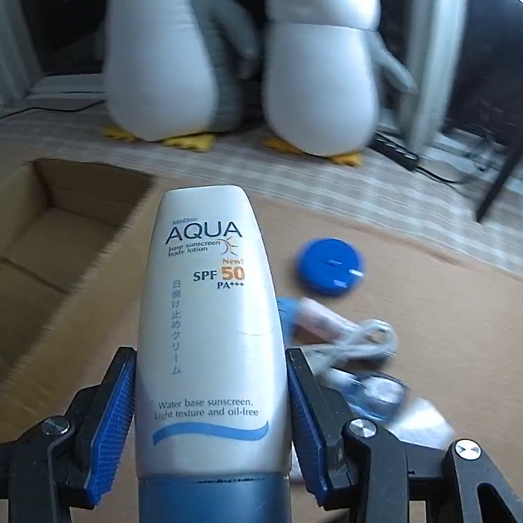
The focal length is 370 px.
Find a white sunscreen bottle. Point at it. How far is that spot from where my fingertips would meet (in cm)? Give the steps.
Where the fingertips would meet: pixel (211, 364), depth ≈ 12.9 cm
White sunscreen bottle: pixel (214, 430), depth ≈ 8.6 cm
Forward = object depth - fingertip depth = 8.6 - 12.9 = -4.3 cm
Right of the fingertips ≈ 0.0 cm
Down from the fingertips ≈ 0.6 cm
Straight-line distance = sqrt(forward^2 + right^2 + down^2) = sqrt((-4.3)^2 + 0.0^2 + 0.6^2) = 4.3 cm
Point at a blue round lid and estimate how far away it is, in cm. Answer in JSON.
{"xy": [329, 264], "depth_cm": 26.6}
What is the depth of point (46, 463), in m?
0.064
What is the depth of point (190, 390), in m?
0.093
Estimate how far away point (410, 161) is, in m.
0.347
